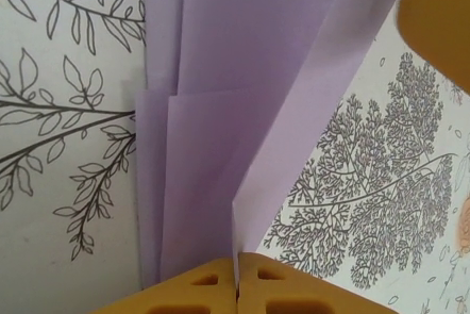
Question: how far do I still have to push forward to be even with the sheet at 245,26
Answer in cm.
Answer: 1.9 cm

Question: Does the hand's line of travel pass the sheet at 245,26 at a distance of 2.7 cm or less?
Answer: No

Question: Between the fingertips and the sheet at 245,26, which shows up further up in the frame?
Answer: The sheet at 245,26

